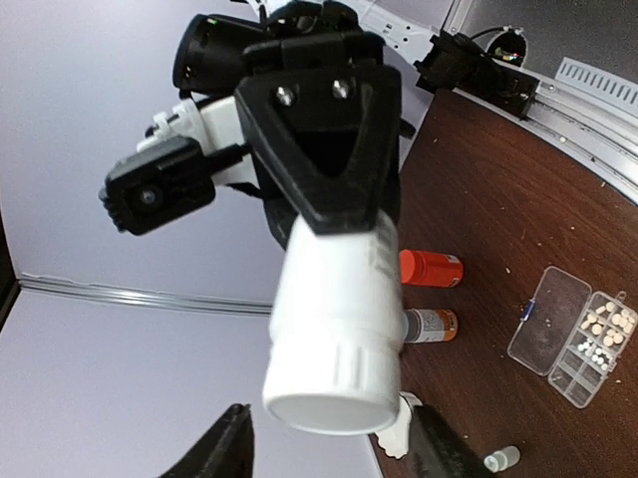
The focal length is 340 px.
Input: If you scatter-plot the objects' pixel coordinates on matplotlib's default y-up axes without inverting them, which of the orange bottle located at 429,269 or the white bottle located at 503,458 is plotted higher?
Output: the white bottle
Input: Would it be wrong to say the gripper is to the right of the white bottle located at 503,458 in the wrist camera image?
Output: yes
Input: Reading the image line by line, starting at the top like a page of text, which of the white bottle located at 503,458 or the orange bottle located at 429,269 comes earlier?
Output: the orange bottle
